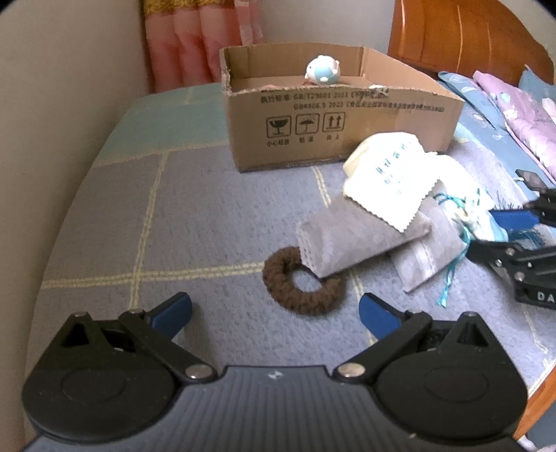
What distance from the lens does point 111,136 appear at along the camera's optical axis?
29.5cm

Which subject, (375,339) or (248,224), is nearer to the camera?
(375,339)

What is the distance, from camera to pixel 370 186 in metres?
0.165

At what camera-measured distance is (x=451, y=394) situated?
40 mm

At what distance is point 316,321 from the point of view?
0.147 m

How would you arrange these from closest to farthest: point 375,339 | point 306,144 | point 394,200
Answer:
point 375,339, point 394,200, point 306,144

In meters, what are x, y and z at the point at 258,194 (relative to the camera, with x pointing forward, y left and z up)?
(0.213, 0.013, 0.032)

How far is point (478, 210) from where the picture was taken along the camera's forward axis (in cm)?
16.2

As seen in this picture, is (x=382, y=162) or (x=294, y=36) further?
(x=294, y=36)

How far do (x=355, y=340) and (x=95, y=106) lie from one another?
16.90 inches

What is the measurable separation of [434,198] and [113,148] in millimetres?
359

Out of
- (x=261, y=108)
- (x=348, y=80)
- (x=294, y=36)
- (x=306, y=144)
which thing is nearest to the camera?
(x=261, y=108)

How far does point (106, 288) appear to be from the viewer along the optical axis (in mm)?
156

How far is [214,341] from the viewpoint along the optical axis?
5.43 inches

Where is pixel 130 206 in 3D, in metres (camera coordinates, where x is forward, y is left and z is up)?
(0.206, 0.129, 0.024)

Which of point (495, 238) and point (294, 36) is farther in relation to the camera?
point (294, 36)

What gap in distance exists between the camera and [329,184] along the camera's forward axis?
8.70 inches

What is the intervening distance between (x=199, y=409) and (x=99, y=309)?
147 millimetres

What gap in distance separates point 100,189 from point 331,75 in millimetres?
329

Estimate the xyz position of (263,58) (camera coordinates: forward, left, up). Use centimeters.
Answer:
(35.2, 1.7, 28.5)

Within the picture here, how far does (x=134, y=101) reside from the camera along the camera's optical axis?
1.207 ft

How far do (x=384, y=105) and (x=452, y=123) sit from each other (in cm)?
10.5
